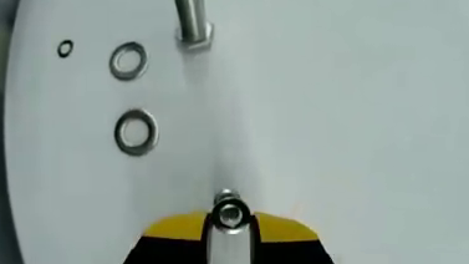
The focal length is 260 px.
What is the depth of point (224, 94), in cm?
20.4
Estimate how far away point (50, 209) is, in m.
0.18
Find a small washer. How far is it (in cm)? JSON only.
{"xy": [137, 113], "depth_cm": 20.0}
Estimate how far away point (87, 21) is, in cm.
22.8
